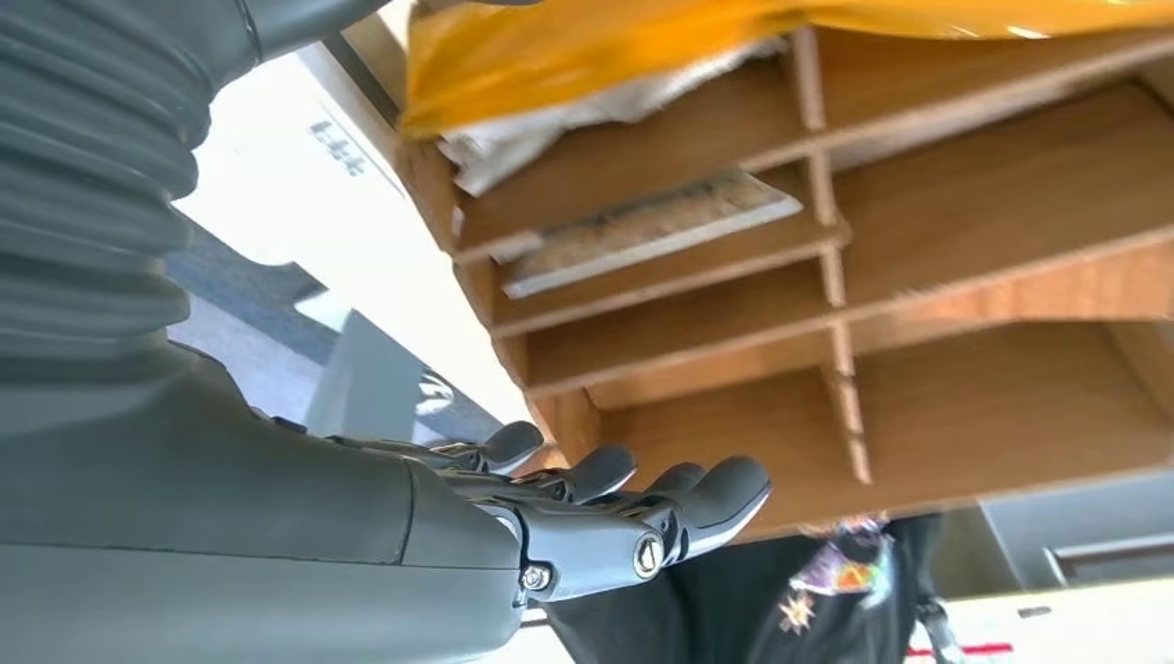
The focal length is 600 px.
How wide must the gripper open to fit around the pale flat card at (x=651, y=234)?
16 millimetres
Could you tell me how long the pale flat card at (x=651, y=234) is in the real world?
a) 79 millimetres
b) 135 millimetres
a
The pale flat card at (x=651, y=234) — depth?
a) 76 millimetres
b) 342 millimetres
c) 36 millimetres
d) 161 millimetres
d
